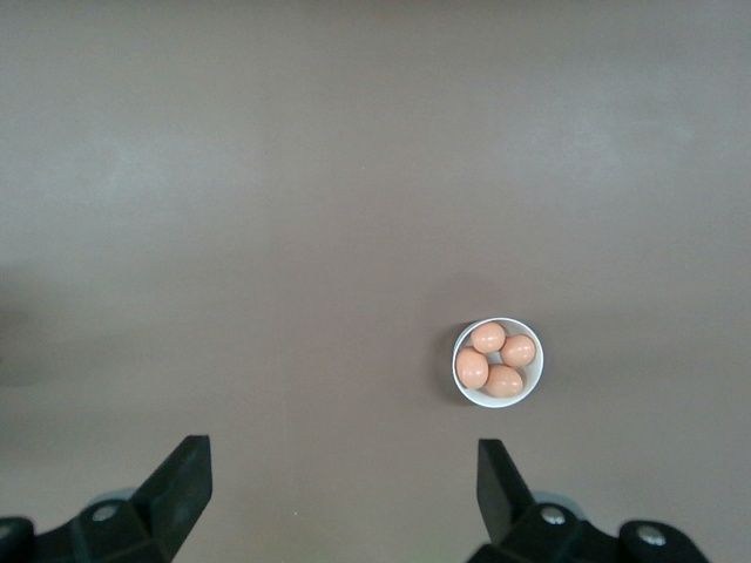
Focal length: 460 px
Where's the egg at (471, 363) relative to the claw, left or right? I'd say right.
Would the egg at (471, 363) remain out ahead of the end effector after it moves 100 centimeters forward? No
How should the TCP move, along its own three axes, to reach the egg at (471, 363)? Move 13.2 centimeters right, 8.9 centimeters down and 40.4 centimeters forward.
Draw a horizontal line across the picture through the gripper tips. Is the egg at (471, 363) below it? No.
